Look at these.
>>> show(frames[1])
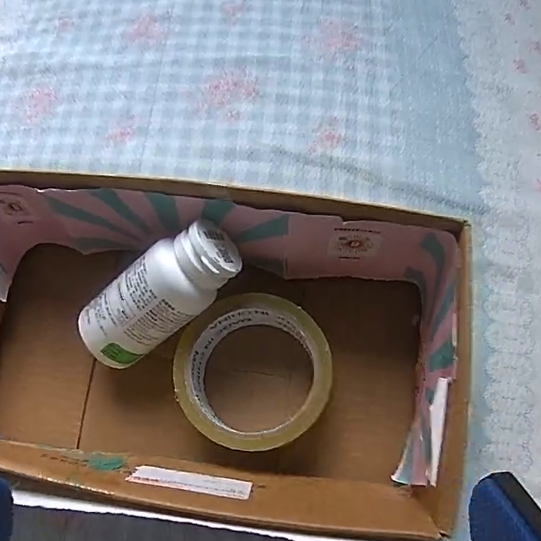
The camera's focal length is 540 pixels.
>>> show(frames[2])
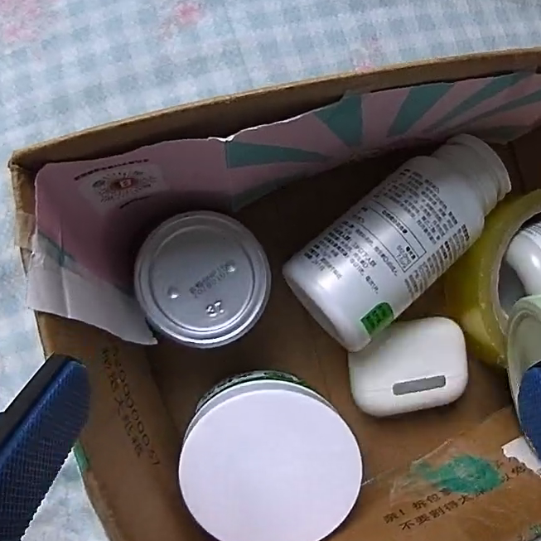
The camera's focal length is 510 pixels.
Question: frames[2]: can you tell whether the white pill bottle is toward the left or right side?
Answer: Right.

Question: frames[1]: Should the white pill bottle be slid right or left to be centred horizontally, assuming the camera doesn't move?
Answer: Right.

